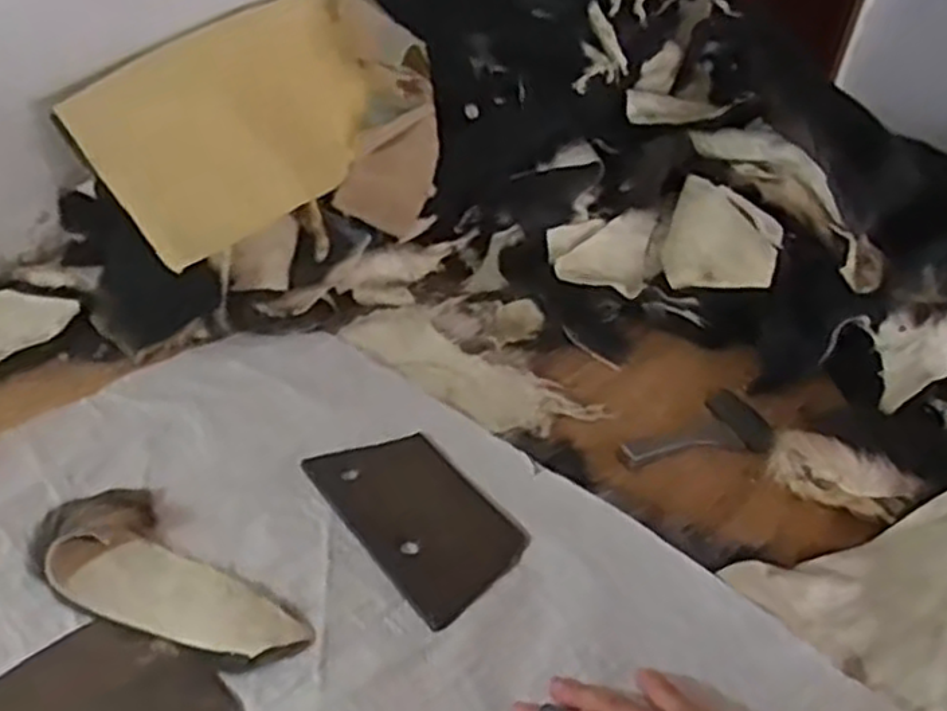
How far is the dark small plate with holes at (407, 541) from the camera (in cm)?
65.4
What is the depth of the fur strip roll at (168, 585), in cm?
56.5
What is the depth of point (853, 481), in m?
0.679
